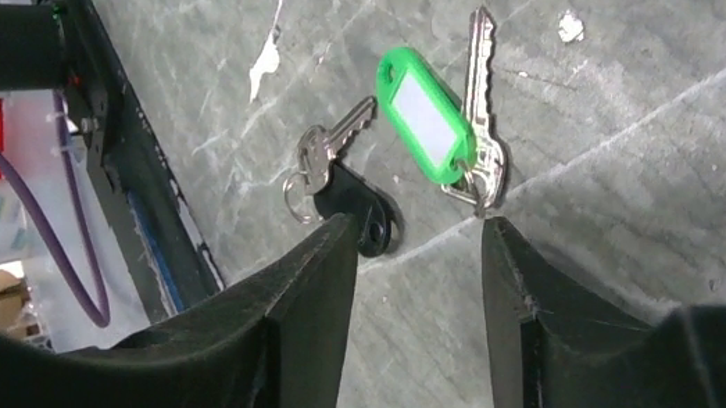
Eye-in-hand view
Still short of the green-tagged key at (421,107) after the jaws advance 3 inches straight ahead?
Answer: No
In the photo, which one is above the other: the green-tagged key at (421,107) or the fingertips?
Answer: The green-tagged key at (421,107)
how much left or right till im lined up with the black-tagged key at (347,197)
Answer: Left by 1.1 inches
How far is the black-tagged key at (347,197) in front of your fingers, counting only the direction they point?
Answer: 1.6 inches
